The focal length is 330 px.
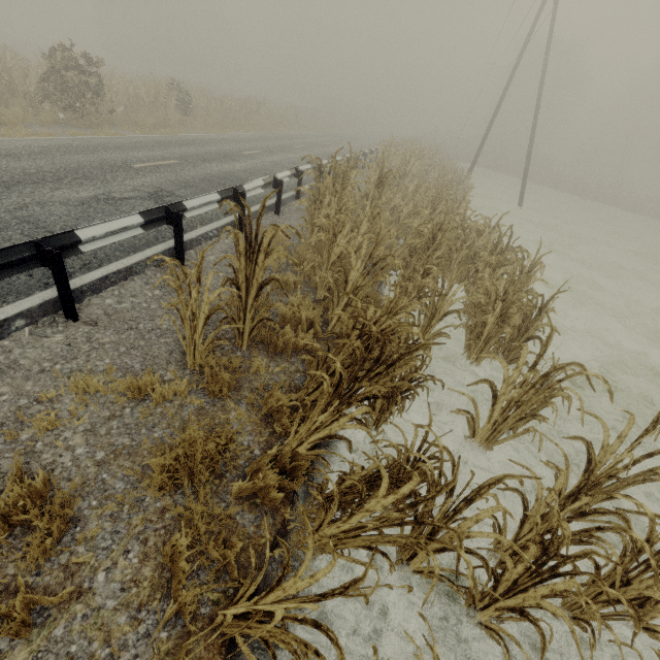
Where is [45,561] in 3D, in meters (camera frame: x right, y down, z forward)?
(-1.87, 1.53, 2.18)

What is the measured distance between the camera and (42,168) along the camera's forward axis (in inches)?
290

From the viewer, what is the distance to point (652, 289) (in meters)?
13.4

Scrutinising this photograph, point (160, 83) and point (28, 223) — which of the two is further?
point (160, 83)

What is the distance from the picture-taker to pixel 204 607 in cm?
222

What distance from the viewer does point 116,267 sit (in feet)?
16.2

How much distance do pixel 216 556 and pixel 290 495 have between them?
3.44ft

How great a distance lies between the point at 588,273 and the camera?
1322 cm

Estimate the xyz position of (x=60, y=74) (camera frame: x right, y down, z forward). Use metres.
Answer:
(-9.85, -9.32, 12.05)

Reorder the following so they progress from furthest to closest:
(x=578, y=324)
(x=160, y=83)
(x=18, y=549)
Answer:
(x=160, y=83)
(x=578, y=324)
(x=18, y=549)

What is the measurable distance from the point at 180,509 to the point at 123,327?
2.85 metres

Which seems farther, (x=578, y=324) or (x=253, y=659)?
(x=578, y=324)

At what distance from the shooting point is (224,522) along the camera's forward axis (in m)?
2.46

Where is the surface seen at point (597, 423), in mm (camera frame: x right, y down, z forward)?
(4413, 1539, 5441)

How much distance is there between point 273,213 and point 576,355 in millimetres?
8051

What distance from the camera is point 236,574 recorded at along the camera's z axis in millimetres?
2305

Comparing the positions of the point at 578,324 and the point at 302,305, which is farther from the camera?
the point at 578,324

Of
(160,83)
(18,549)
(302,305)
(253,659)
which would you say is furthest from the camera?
(160,83)

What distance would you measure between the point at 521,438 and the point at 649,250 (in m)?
24.2
